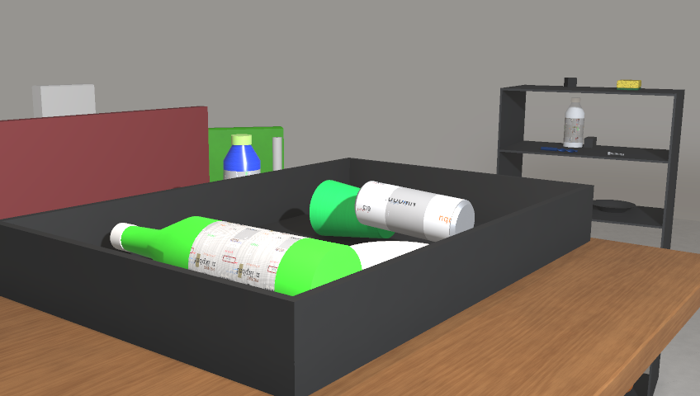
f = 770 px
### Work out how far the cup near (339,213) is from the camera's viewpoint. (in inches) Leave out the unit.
37.9

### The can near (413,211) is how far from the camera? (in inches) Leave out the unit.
33.5

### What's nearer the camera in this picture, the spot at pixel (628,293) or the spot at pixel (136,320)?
spot at pixel (136,320)

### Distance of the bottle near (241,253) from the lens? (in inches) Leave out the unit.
27.4

